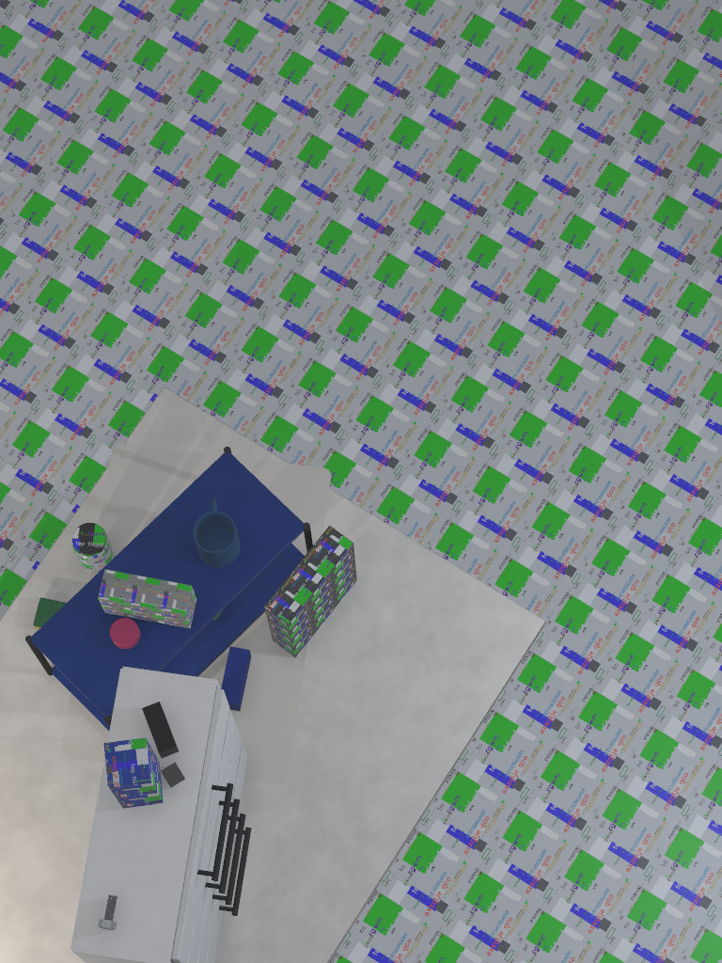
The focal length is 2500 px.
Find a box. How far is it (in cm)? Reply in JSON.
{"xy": [133, 773], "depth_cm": 389.6}
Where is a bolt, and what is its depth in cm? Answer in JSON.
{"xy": [109, 914], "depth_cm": 403.0}
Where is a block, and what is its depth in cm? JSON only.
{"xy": [160, 730], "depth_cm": 408.9}
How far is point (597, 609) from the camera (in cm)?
565.3
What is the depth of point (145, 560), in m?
4.589
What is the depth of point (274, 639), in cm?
480.1
